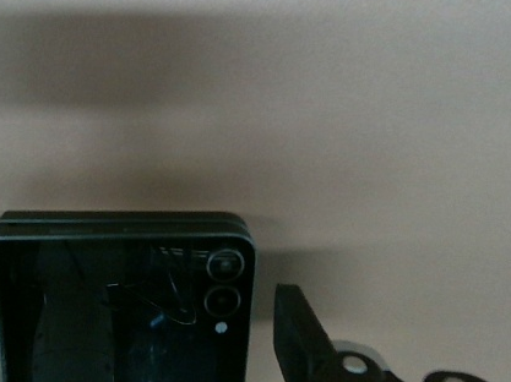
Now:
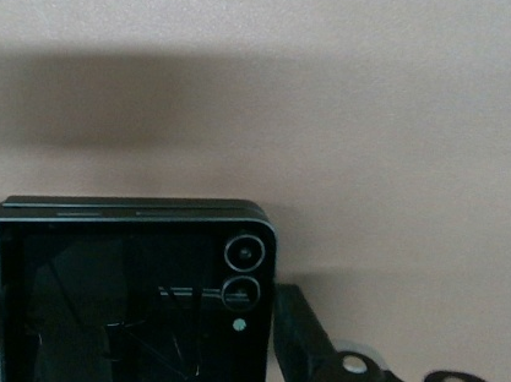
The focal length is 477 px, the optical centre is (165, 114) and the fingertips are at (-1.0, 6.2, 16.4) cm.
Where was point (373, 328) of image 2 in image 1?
[367, 309]
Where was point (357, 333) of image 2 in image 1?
[354, 312]
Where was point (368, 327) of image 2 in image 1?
[363, 308]
